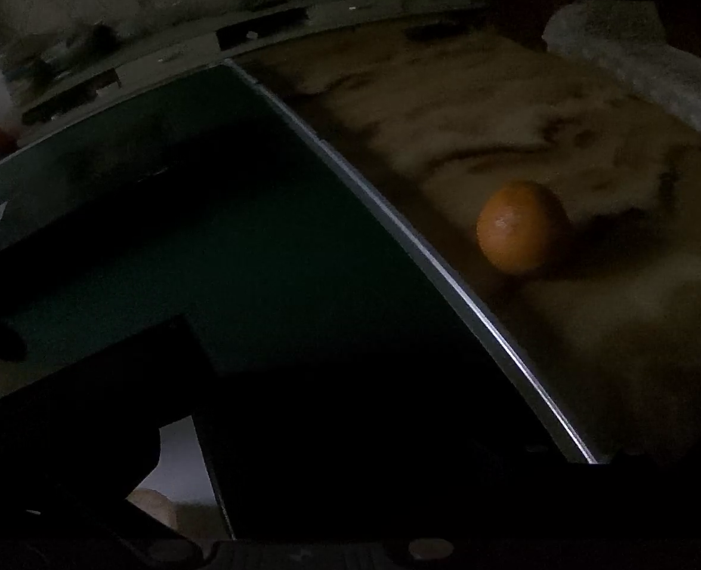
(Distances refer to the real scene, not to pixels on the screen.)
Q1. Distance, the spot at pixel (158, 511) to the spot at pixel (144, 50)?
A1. 77.4 inches

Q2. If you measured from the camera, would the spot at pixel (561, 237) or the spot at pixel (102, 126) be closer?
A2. the spot at pixel (561, 237)

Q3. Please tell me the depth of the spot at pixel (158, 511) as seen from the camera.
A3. 6.5 inches

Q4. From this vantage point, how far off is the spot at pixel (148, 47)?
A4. 62.7 inches

